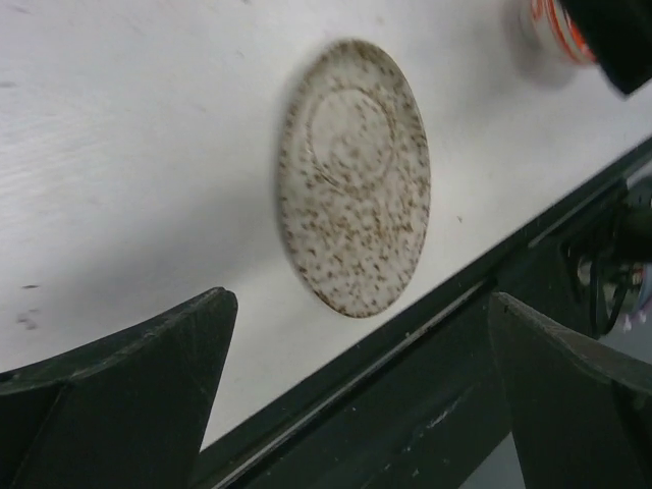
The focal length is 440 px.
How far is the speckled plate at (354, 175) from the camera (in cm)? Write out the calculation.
Actual span ≈ 17.5 cm
Edges: (354, 41), (354, 316)
Apparent span = 316 − 41 = 275 px
Depth = focal length × actual span / apparent span = 440 × 17.5 / 275 = 28.0 cm
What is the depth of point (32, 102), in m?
0.196
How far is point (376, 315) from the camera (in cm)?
31.1
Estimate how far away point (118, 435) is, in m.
0.084
